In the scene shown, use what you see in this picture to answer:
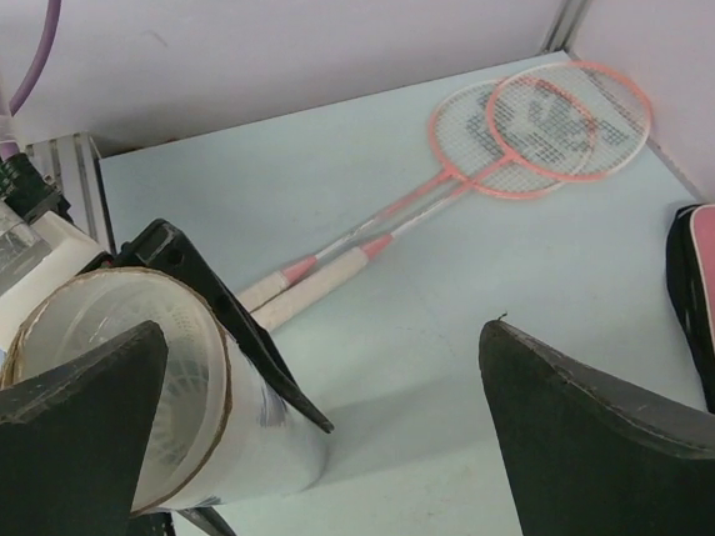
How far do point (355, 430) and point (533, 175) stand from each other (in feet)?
1.31

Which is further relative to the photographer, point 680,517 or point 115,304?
point 115,304

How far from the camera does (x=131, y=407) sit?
0.12m

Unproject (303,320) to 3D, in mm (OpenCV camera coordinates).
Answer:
(-60, 56, 579)

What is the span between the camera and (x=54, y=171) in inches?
25.56

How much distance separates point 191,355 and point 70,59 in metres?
0.60

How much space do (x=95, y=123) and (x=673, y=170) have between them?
0.77 metres

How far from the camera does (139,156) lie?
2.223ft

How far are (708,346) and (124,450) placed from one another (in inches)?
25.08

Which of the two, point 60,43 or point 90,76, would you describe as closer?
point 60,43

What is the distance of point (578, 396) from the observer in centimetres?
9.4

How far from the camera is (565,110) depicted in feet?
2.52

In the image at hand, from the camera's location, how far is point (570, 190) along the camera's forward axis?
705 millimetres

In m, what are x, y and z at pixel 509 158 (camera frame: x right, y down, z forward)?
(0.195, -0.143, 0.712)

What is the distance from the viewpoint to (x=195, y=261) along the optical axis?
238 millimetres

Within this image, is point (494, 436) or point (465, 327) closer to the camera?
point (494, 436)

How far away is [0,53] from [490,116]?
1.979 feet

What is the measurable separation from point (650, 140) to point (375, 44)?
403mm

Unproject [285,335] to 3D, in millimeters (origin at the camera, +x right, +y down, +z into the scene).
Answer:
(-77, 72, 569)

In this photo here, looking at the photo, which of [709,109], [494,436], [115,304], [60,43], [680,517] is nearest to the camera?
[680,517]

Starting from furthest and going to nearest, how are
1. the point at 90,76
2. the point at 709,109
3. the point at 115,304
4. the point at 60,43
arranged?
the point at 709,109, the point at 90,76, the point at 60,43, the point at 115,304

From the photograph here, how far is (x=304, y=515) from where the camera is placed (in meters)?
0.48

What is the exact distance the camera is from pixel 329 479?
1.645ft
